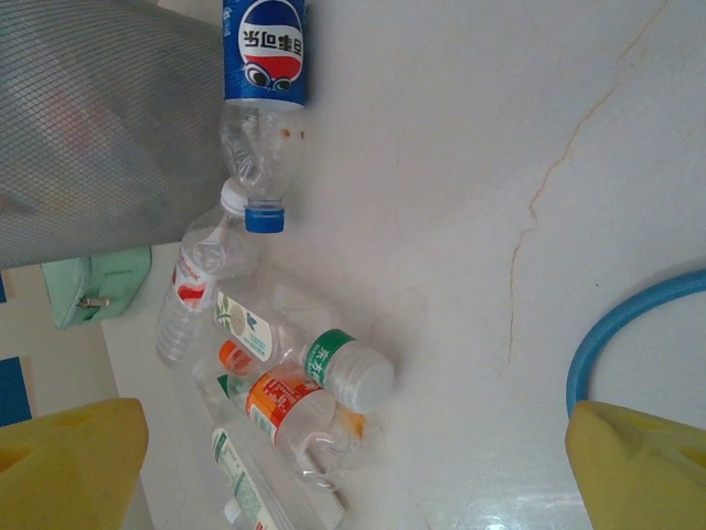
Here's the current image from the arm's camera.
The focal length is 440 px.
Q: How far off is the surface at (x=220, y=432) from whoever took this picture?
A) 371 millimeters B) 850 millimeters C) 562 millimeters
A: A) 371 millimeters
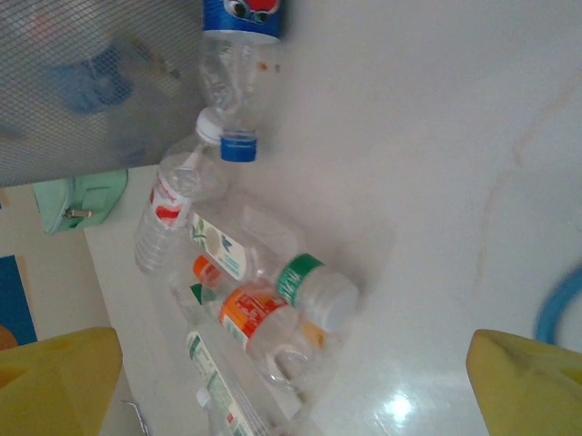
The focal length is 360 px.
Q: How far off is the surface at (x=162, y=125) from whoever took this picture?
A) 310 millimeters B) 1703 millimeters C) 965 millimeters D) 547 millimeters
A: A) 310 millimeters
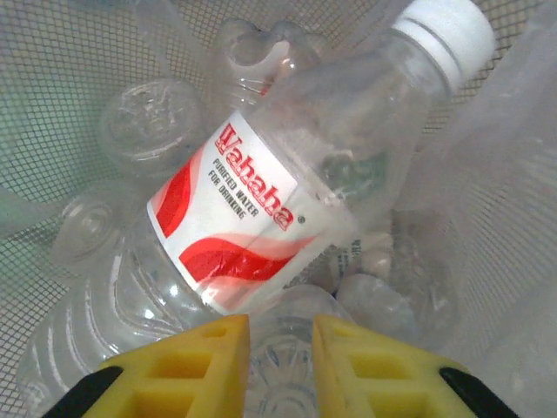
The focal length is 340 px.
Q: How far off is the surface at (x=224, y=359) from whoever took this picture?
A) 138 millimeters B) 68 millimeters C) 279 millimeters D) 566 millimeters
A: B) 68 millimeters
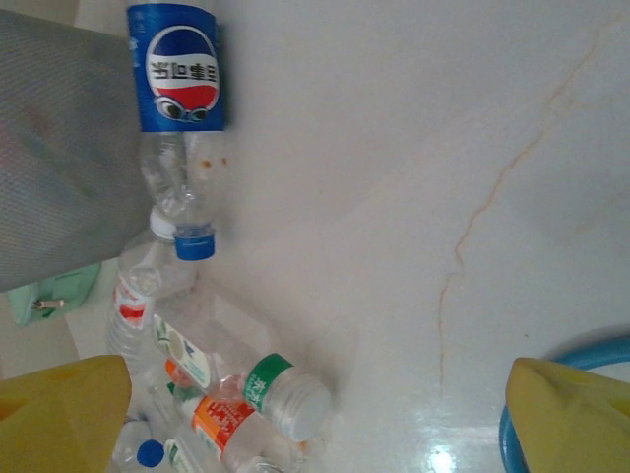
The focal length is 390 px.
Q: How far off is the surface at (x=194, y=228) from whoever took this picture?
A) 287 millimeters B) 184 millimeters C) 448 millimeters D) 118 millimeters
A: A) 287 millimeters
